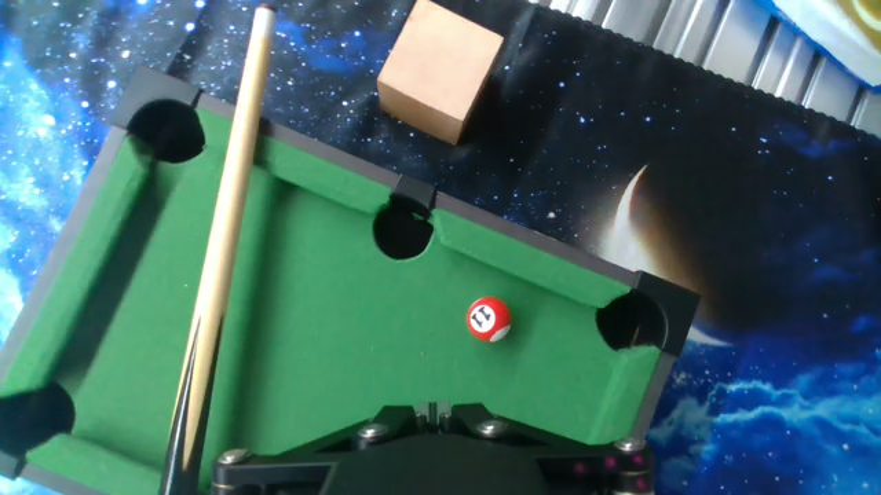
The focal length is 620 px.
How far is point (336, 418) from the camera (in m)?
0.35
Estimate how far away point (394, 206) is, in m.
0.37
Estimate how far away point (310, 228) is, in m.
0.36
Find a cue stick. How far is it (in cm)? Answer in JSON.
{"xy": [212, 296], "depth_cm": 32.7}
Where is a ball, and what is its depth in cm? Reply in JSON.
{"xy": [487, 311], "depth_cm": 34.0}
